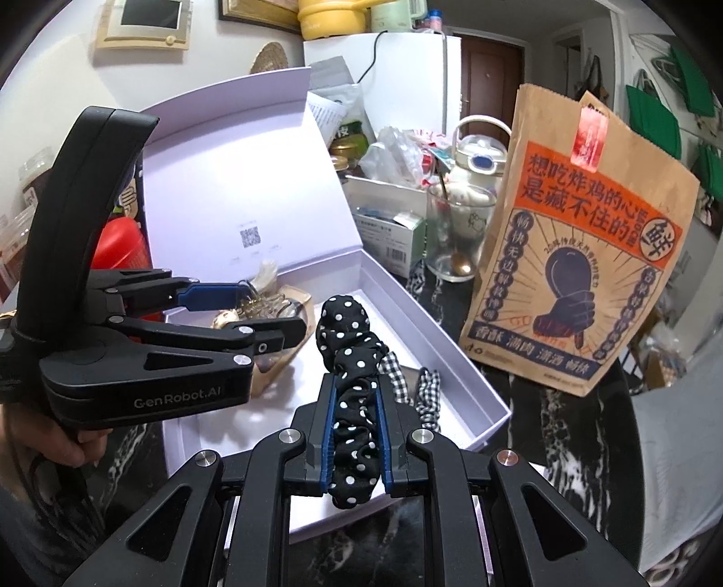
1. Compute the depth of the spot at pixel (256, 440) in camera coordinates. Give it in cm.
20.1 cm
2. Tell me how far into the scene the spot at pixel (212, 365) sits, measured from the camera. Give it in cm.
8.8 cm
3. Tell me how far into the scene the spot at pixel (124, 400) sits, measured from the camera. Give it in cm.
6.1 cm
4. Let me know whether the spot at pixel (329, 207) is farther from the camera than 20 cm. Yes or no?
Yes
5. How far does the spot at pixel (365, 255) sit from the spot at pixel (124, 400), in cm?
26.0 cm
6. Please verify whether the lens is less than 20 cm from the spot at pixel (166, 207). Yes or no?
No
